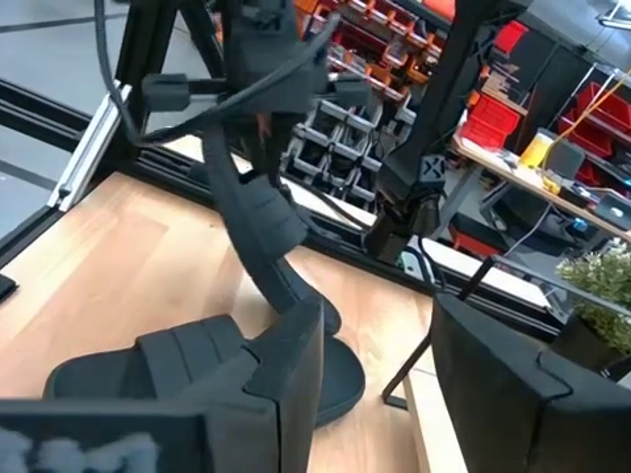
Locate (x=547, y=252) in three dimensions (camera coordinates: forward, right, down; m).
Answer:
(2.817, 1.585, 0.112)

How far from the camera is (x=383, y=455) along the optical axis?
0.35 meters

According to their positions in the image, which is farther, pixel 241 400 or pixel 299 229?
pixel 299 229

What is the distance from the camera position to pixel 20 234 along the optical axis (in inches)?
15.07

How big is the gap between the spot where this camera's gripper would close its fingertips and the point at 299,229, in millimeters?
272

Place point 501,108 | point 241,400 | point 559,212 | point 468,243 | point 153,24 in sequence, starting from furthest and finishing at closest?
point 559,212 → point 468,243 → point 501,108 → point 153,24 → point 241,400

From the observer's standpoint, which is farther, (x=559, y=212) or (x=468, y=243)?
(x=559, y=212)

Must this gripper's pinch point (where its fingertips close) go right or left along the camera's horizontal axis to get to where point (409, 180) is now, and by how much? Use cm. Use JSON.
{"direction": "right", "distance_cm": 9.7}

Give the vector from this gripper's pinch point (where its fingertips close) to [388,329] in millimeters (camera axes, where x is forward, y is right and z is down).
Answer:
(393, 72, 91)

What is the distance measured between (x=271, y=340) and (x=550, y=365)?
0.05m

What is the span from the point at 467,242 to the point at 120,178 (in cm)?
226.8

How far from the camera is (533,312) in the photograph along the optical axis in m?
0.67

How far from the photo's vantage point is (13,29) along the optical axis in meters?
2.67

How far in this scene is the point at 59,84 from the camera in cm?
234.9

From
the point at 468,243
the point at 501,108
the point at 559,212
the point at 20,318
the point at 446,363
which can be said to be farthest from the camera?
the point at 559,212

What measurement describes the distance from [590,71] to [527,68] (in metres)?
0.57

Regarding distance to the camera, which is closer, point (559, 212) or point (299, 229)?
point (299, 229)

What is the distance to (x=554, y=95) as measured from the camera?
3930mm

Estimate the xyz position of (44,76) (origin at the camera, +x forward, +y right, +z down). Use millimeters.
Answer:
(2341, -1462, -862)

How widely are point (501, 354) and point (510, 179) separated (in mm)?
2265

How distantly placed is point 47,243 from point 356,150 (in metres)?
1.85

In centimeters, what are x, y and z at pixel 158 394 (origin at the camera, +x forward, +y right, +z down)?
(25.8, -9.4, 9.5)

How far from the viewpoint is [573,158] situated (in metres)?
2.69

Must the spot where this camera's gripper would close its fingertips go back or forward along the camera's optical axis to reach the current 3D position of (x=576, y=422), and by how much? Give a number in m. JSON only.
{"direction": "back", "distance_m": 0.060}

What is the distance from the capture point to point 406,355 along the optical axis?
47.5 centimetres

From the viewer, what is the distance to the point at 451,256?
0.72 m

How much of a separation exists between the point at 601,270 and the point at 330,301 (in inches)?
13.83
